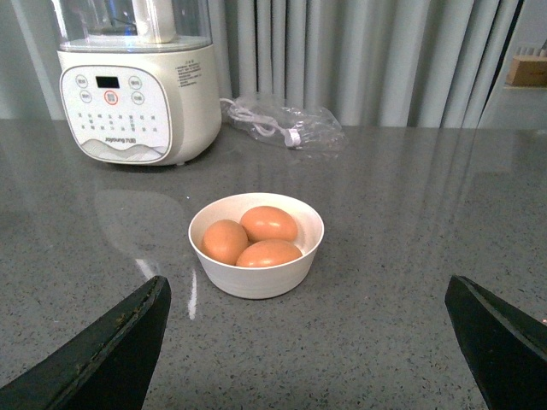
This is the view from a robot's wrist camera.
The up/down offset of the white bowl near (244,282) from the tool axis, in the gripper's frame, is 11 cm down.
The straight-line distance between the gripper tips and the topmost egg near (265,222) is 22 cm.
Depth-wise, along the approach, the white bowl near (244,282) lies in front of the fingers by 13 cm.
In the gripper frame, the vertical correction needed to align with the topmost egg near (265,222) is 10 cm down.
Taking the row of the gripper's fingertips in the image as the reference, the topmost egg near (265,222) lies above it.
